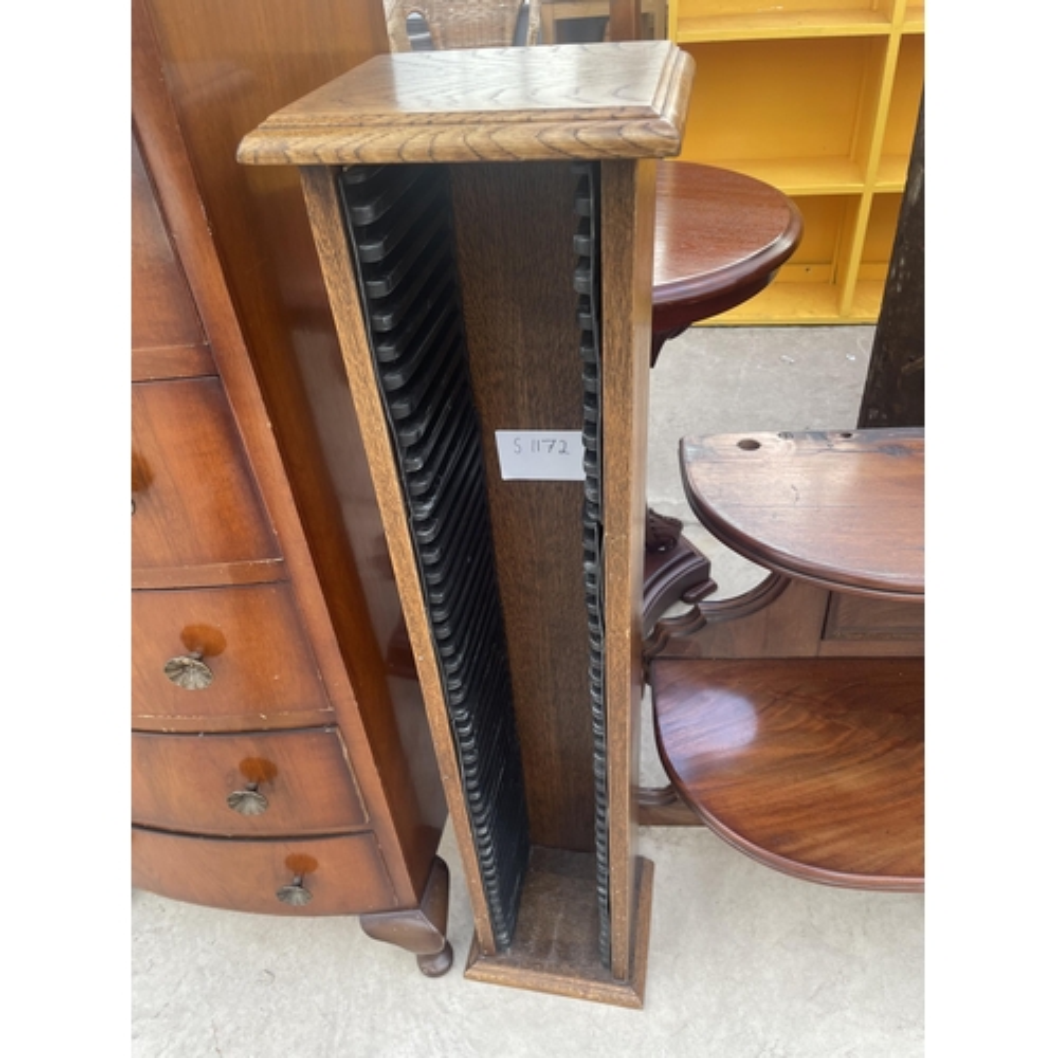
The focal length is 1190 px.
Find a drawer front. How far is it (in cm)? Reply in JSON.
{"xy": [263, 872], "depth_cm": 145.9}
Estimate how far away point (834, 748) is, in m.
1.485
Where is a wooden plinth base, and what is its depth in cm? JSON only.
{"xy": [568, 934], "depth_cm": 156.6}
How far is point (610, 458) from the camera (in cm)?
101.3
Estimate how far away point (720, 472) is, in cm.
138.8
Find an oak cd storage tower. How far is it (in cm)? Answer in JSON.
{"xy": [536, 356], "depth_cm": 116.7}
